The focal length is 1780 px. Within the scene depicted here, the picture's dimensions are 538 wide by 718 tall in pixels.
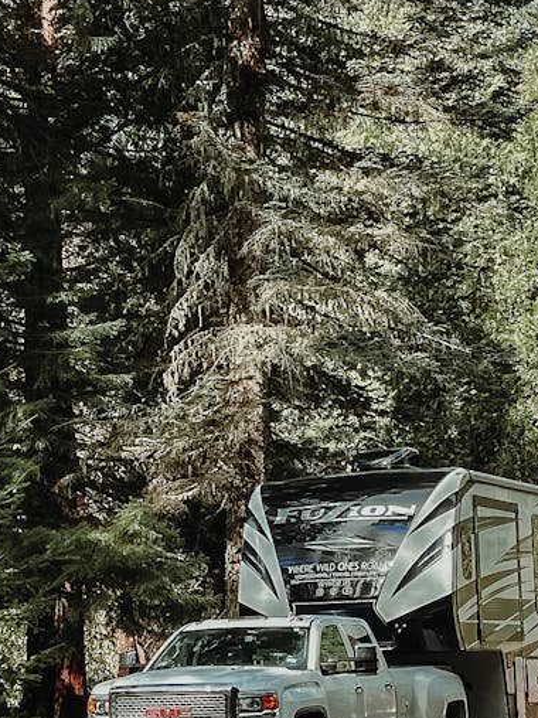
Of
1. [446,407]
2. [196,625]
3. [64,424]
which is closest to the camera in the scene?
[196,625]

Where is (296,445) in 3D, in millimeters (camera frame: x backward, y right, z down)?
(-27621, 428, 1338)

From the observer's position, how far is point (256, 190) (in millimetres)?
24869

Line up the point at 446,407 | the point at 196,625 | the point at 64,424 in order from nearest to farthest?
the point at 196,625 → the point at 64,424 → the point at 446,407

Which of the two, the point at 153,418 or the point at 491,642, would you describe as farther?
the point at 153,418

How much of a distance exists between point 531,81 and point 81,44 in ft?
51.4

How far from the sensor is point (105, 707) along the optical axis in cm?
1618

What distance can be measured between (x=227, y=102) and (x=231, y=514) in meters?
5.81

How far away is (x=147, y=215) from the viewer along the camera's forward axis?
1012 inches

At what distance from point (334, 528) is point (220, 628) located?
9.64ft

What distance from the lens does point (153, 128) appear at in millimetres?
26118

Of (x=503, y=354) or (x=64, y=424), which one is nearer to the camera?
(x=64, y=424)

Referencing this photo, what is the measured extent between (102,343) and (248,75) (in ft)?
14.3

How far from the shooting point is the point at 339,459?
1133 inches

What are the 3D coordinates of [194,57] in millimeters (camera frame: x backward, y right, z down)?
(-25467, -1048, -4232)

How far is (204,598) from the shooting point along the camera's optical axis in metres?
23.9

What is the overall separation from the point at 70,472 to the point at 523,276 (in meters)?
14.0

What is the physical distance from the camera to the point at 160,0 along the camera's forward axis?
2404cm

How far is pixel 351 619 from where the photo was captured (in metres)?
18.1

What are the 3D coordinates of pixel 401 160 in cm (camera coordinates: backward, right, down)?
(-2797, 205, -306)

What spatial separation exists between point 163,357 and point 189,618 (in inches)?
158

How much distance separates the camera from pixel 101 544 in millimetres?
22061

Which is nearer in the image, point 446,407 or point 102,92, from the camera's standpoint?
point 102,92
